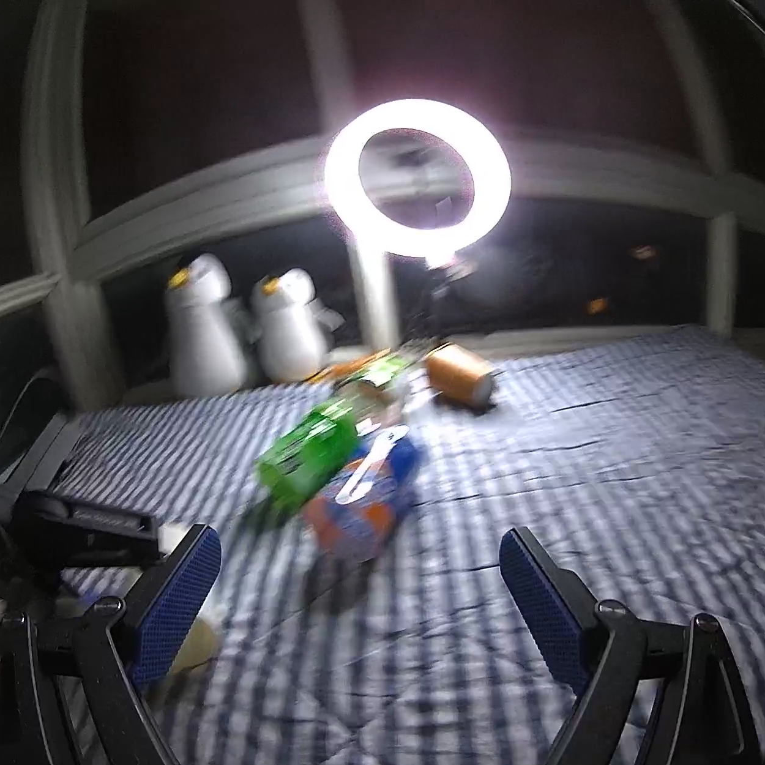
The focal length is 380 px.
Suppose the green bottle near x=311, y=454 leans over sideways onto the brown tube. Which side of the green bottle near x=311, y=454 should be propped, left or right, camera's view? right
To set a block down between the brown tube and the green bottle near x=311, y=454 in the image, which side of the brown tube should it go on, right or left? left
